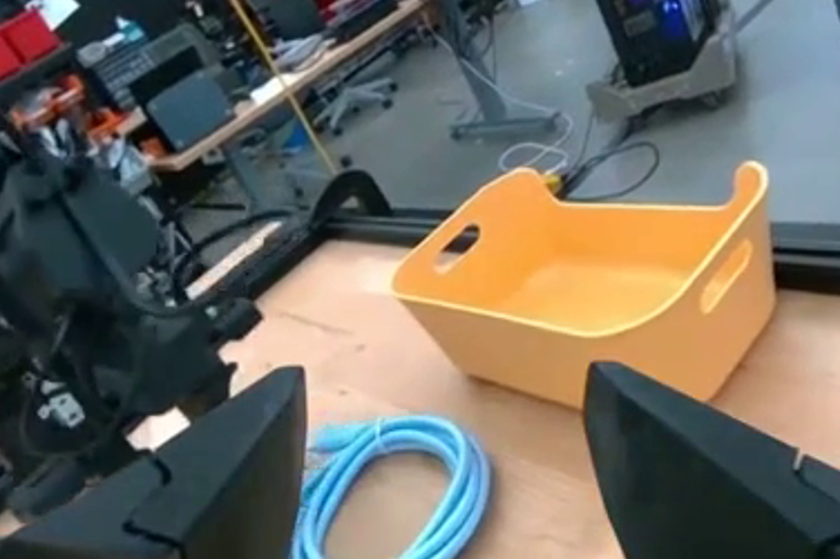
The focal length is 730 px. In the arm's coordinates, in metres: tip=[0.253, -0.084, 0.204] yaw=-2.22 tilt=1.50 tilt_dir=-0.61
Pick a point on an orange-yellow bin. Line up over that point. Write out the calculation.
Orange-yellow bin: at (631, 285)
Going straight down, the gripper lands: below the image
Error right in the image ≈ 0.060 m
Error up in the image ≈ 0.325 m
Image right, in the arm's axes = (cos(yaw), sin(yaw)) = (cos(-2.22), sin(-2.22)) = (-0.605, -0.797)
Image up, in the arm's axes = (-sin(yaw), cos(yaw)) = (0.797, -0.605)
Move = error right * image right + error up * image up = 0.060 * (-0.605, -0.797) + 0.325 * (0.797, -0.605) = (0.223, -0.244) m
New position = tip + move = (0.253, -0.084) + (0.223, -0.244) = (0.476, -0.328) m
Length of the move = sqrt(0.223^2 + (-0.244)^2) = 0.331 m
Already lined up (within 0.02 m)? 0.331 >= 0.02, so no
